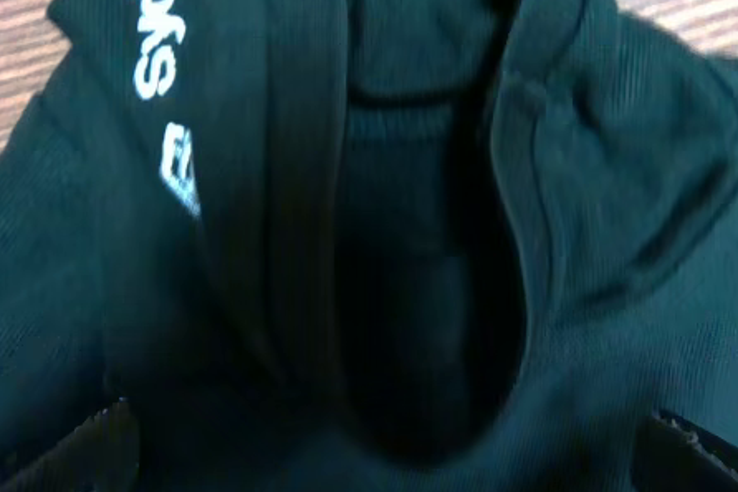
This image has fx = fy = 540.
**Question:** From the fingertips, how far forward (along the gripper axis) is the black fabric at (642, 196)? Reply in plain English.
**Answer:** It's 3.1cm.

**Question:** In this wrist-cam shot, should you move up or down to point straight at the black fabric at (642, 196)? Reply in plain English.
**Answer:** Up from the camera's view.

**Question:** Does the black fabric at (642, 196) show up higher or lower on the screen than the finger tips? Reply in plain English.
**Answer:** The black fabric at (642, 196) is higher in the 2D image.

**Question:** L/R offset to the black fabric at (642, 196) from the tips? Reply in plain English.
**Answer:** Maybe 5.2cm right.

